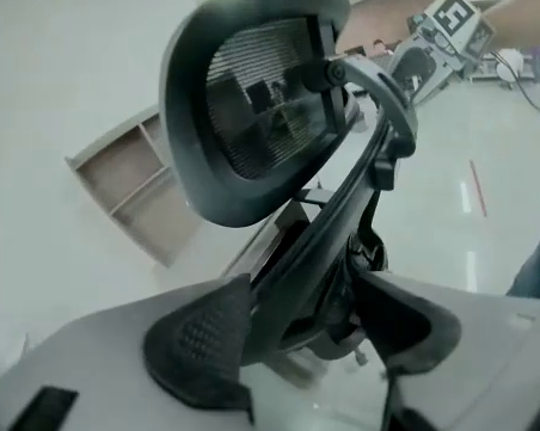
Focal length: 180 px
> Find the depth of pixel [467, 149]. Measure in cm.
112.2
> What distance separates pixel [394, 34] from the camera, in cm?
230.4
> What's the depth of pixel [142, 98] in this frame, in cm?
69.4
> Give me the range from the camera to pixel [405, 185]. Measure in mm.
1321
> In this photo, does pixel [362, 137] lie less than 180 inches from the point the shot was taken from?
Yes.
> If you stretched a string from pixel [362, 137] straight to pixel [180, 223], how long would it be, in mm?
2529
